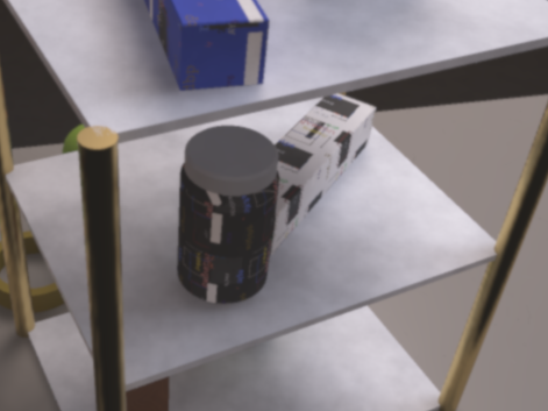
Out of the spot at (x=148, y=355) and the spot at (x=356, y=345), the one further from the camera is the spot at (x=356, y=345).
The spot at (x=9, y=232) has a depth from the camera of 27.1 in.
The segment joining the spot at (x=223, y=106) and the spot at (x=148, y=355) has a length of 7.6 in.
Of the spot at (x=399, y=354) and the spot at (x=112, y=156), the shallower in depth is the spot at (x=112, y=156).
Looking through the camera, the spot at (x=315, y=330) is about 31.9 in away.
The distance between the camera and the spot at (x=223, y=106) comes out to 16.2 in.
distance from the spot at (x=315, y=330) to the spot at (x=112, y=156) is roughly 18.4 in
